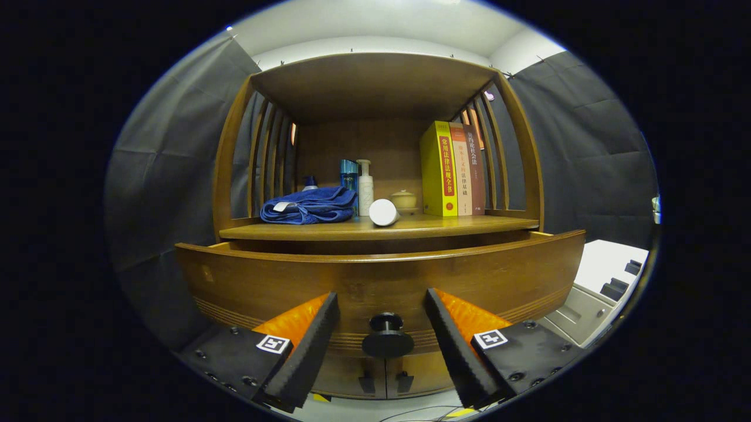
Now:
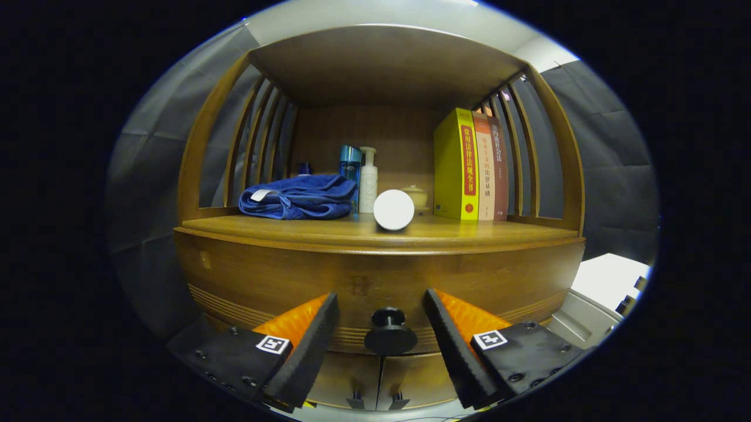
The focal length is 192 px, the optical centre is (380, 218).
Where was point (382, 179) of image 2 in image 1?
[377, 186]
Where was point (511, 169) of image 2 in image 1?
[486, 170]
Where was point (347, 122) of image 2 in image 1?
[343, 137]
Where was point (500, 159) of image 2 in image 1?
[475, 162]
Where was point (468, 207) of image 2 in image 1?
[448, 206]
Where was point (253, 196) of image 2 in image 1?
[275, 207]
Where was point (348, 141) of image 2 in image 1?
[345, 154]
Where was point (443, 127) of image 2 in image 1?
[426, 137]
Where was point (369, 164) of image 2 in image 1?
[365, 174]
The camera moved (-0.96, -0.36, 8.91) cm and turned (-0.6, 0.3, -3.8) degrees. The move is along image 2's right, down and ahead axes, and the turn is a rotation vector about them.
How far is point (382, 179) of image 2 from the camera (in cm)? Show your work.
Same point in image 1: (377, 186)
Lens distortion: small
Corrected for the turn = (377, 186) rotated by (0.6, -0.3, 3.8) degrees = (378, 184)
Parallax in y = 184 - 179 = 5 px, too small to triangulate
Depth by eye: about 50.7 cm
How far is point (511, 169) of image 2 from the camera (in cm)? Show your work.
Same point in image 1: (486, 170)
Lens distortion: too large to triangulate
Depth by eye: about 34.7 cm
